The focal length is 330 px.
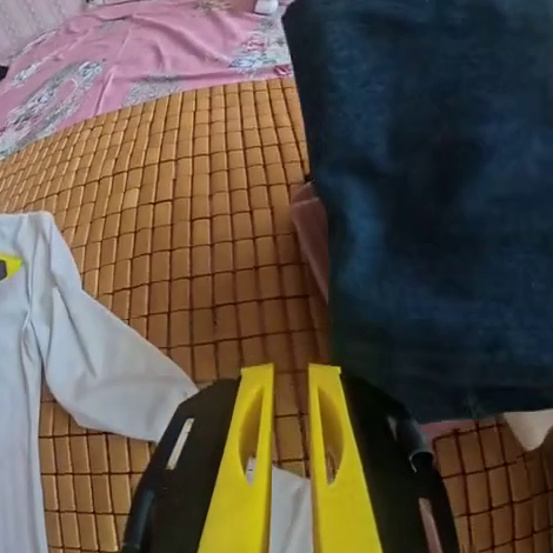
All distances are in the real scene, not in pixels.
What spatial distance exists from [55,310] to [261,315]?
0.243 meters

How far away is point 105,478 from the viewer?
245 mm

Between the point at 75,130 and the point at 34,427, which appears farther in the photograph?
the point at 75,130

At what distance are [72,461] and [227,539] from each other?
30.8 centimetres

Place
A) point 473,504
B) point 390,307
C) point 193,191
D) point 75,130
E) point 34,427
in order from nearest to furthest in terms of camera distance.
point 390,307, point 473,504, point 34,427, point 193,191, point 75,130

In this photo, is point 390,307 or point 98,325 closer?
point 390,307

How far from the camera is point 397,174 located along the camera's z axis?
0.511ft

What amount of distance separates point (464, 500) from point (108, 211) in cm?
51.7

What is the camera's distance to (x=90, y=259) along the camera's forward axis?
1.224 ft

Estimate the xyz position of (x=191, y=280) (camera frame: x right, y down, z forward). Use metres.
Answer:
(-0.090, 0.002, 0.348)

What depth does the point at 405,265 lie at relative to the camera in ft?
0.506

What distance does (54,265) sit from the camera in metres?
0.373

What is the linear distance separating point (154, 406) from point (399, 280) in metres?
0.241

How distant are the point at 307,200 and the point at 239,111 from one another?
29.7cm

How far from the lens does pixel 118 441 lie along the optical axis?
0.262 m

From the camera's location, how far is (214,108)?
502 mm

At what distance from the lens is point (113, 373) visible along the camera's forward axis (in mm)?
294

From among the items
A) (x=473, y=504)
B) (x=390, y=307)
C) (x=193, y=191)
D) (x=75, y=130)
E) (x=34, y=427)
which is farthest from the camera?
(x=75, y=130)

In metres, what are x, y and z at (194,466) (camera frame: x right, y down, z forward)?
(-0.021, 0.045, 0.069)

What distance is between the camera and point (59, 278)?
0.363 meters

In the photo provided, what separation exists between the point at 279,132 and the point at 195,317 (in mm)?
291

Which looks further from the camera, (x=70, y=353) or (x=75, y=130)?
(x=75, y=130)

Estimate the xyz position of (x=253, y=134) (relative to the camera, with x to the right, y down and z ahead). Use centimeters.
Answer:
(-3.3, -20.2, 45.8)
